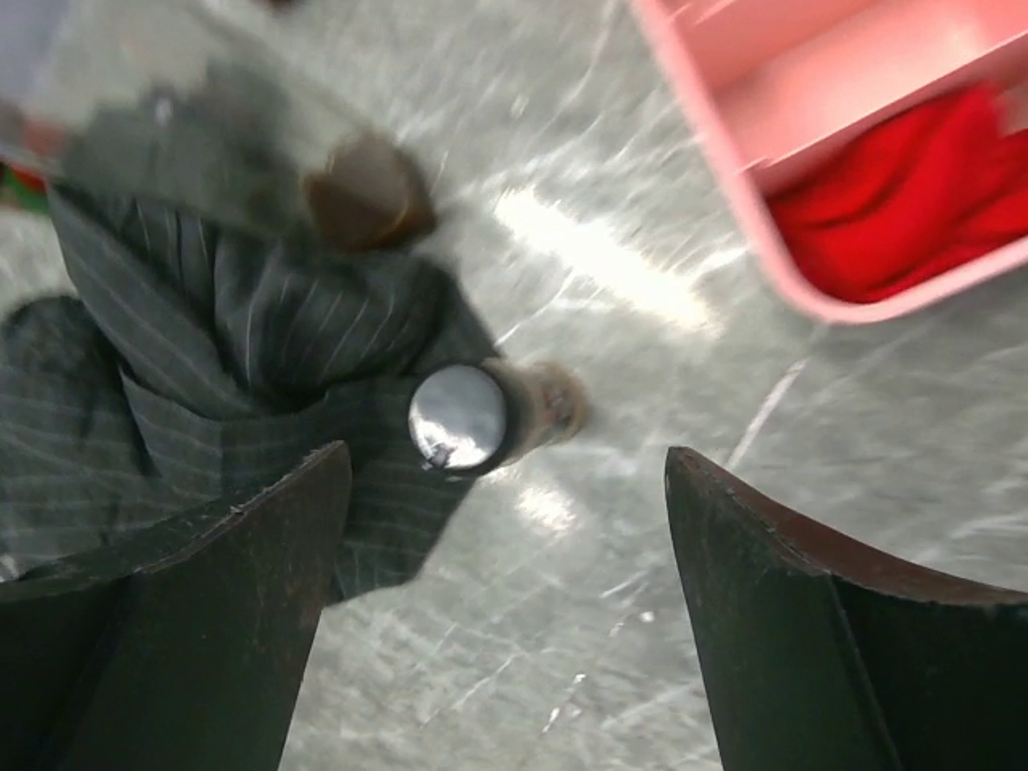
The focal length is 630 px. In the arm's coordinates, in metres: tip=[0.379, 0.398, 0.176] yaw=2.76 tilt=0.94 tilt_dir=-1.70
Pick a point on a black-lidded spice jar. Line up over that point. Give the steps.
Black-lidded spice jar: at (468, 418)
Where the gripper would land: (627, 429)
Offset right in the image ≈ -0.033 m
Offset up in the image ≈ 0.008 m
Image right, in the arm's axes = (cos(yaw), sin(yaw)) = (cos(2.76), sin(2.76)) = (-0.928, 0.372)
Image up, in the arm's axes = (-sin(yaw), cos(yaw)) = (-0.372, -0.928)
Move = offset right × image right + offset up × image up = -0.033 × (-0.928, 0.372) + 0.008 × (-0.372, -0.928) = (0.028, -0.020) m
New position = tip + move = (0.379, 0.398) + (0.028, -0.020) = (0.407, 0.378) m
Length of the move = √(0.028² + (-0.020)²) = 0.034 m
Lined up already (within 0.02 m)? 0.034 ≥ 0.02, so no
